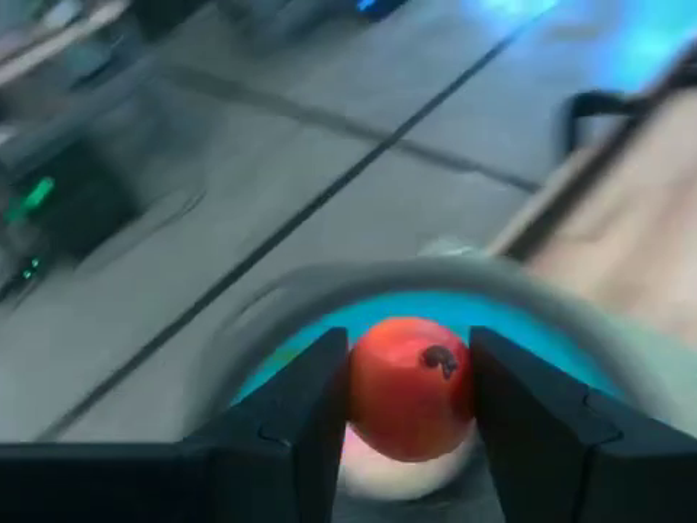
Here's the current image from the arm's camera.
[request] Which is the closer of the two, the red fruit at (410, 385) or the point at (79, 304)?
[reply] the red fruit at (410, 385)
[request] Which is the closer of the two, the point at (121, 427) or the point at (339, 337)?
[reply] the point at (339, 337)
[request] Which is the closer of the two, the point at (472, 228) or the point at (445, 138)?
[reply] the point at (472, 228)
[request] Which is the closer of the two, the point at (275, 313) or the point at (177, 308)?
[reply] the point at (275, 313)
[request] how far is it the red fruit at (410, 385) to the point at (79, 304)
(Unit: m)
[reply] 2.49m
